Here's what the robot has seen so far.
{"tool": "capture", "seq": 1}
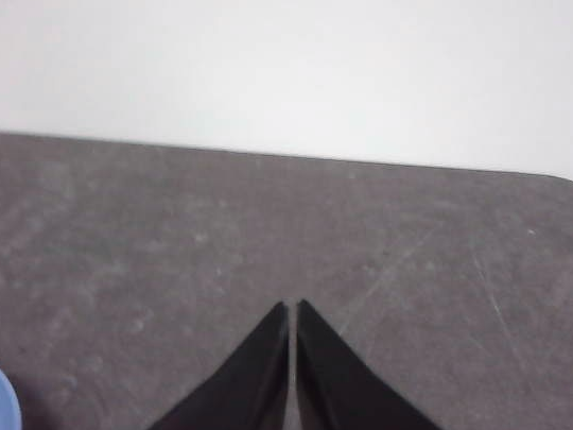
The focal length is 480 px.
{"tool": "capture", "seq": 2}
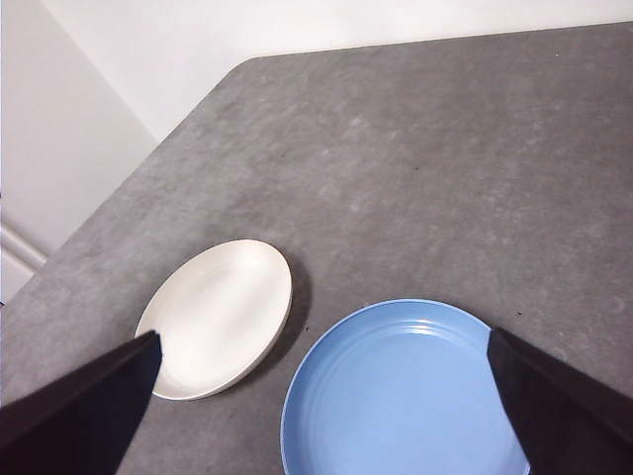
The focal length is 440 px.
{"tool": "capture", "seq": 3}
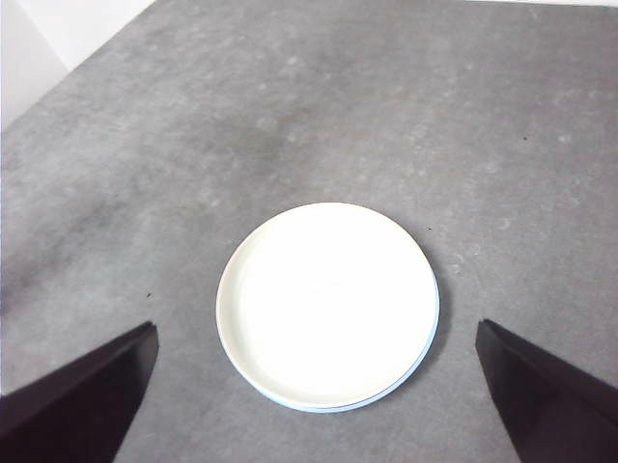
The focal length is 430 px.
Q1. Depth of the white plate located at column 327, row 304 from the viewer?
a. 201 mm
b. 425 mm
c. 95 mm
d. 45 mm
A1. b

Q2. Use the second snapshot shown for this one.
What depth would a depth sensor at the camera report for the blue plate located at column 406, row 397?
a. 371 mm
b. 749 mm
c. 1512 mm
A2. a

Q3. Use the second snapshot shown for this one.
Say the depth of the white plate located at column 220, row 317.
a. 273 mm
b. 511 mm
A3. b

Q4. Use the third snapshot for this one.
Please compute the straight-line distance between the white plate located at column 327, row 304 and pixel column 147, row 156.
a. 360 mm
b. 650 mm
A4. a

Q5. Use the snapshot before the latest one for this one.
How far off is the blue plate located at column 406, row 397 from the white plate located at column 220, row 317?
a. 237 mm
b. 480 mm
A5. a

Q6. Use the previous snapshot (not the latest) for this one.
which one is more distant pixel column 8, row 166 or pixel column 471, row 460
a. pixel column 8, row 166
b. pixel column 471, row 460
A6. a

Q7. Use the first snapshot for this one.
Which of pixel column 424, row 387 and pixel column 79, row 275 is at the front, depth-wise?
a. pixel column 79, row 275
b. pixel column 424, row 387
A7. b

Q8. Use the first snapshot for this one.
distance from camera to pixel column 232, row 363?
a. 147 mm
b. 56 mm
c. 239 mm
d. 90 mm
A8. d

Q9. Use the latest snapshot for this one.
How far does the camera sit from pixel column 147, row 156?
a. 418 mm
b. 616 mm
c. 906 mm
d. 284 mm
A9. b

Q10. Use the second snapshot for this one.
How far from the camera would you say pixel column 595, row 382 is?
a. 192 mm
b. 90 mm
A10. b

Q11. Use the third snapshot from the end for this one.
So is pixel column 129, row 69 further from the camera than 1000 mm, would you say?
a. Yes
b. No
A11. b

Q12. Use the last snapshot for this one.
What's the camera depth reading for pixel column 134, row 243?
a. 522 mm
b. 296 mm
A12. a

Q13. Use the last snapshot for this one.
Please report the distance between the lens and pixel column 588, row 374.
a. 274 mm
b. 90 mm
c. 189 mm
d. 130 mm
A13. b

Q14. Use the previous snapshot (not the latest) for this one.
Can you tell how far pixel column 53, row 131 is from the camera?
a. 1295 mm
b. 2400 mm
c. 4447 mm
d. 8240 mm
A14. a

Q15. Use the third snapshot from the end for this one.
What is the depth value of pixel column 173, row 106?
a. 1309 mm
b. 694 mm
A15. b

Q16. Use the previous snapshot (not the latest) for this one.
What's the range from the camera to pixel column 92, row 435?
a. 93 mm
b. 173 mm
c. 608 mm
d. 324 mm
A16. a

